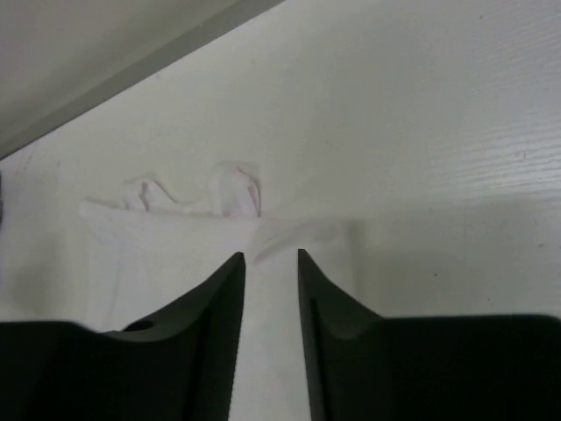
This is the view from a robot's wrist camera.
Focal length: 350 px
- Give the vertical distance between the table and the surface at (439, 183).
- It's 0 mm up.
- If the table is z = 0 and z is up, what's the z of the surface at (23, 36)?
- It's 71 mm up.
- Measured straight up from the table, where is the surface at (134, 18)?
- It's 26 mm up.
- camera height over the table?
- The camera is at 214 mm.
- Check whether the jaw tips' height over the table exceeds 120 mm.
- no
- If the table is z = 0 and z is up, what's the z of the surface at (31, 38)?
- Its height is 66 mm.
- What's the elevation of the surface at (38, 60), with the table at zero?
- Its height is 49 mm.
